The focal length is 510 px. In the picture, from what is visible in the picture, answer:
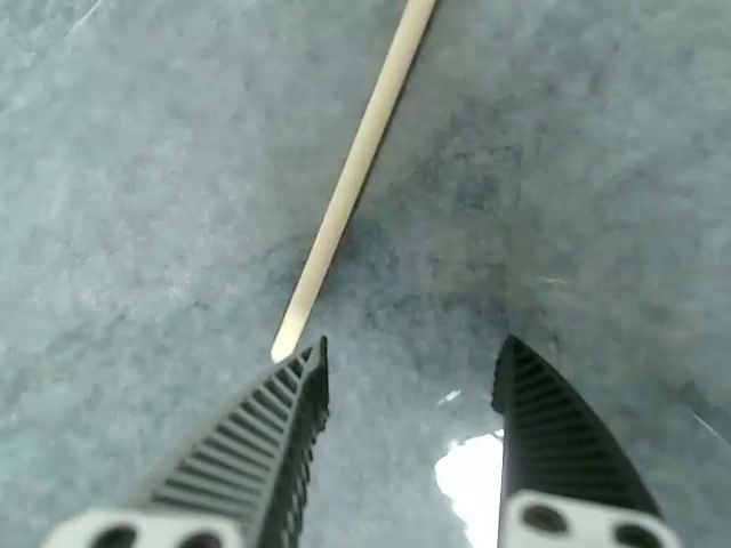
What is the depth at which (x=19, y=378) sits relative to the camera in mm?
173

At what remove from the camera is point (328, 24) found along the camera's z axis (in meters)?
0.137

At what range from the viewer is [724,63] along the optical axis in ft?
0.392

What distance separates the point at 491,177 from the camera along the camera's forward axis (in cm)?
13.3

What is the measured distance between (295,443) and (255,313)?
0.061 meters

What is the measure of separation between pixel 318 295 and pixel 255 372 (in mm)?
31

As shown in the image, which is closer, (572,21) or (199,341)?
(572,21)

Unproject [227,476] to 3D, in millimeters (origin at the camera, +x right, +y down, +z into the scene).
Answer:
(-22, 33, 85)

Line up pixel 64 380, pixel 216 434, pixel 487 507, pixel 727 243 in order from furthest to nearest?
pixel 64 380
pixel 487 507
pixel 727 243
pixel 216 434

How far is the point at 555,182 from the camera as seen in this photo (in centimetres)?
13.1

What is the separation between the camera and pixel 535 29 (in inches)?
4.99

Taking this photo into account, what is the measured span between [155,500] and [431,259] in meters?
0.087

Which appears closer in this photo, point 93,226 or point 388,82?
point 388,82

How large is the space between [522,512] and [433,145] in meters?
0.092

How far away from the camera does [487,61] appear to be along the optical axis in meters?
0.130

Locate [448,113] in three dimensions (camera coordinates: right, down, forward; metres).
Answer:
(0.022, -0.042, 0.134)

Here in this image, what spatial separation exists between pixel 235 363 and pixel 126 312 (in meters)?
0.039

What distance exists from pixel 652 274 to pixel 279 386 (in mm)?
95

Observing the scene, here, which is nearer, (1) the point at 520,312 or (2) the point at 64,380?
(1) the point at 520,312

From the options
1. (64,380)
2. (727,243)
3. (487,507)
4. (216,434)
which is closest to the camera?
(216,434)

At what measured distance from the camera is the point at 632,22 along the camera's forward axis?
12.2 cm

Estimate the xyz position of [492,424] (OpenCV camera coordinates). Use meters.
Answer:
(0.036, 0.041, 0.142)

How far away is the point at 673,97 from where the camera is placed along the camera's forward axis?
0.402ft
